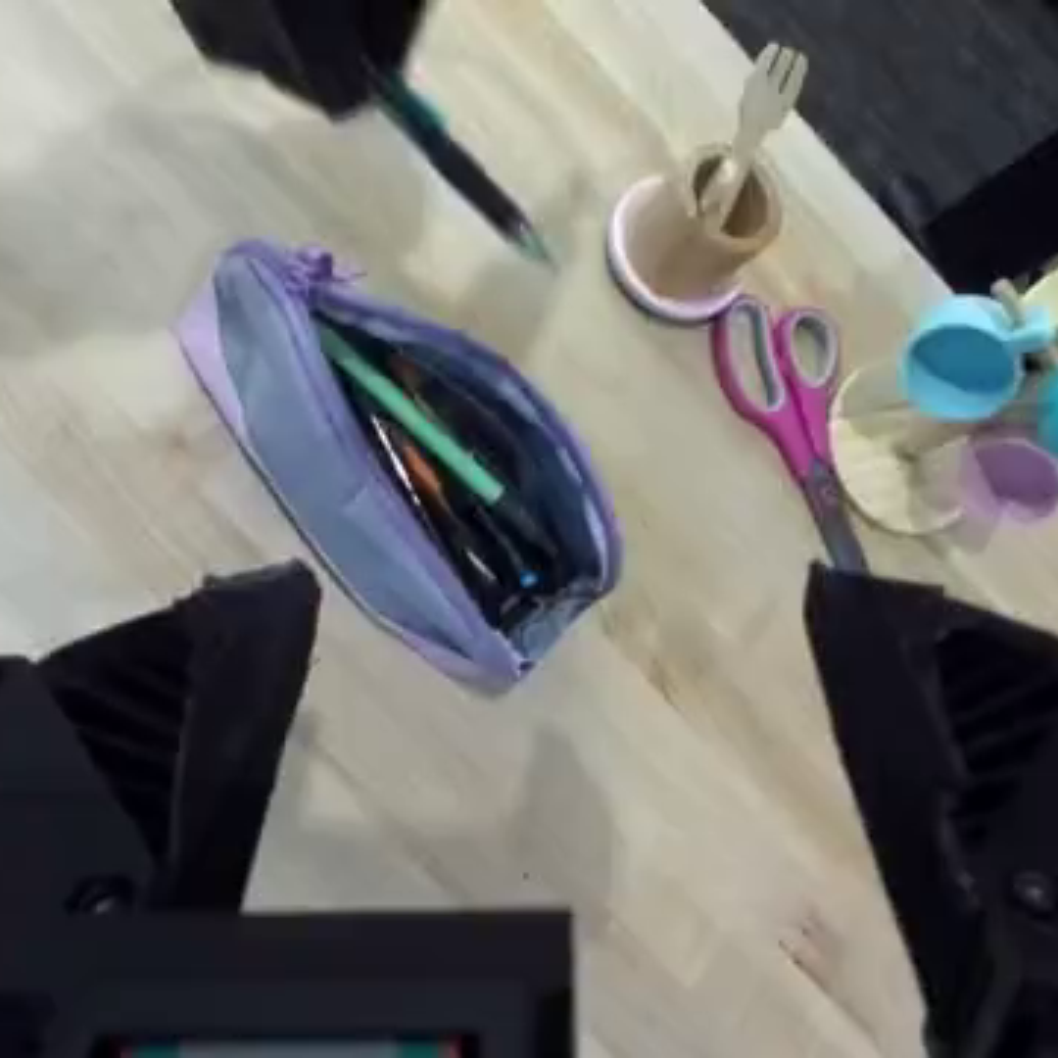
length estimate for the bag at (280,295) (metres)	0.207
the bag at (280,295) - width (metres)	0.107
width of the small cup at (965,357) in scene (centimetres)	5.4
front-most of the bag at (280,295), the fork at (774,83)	bag
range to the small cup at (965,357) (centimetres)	51.4
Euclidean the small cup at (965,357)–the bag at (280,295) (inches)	12.5
